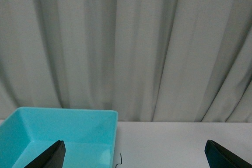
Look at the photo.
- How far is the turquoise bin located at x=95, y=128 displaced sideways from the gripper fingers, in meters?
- I'd say 0.061 meters left.
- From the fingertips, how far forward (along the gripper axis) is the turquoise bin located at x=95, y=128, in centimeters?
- 27.0 centimeters or so.
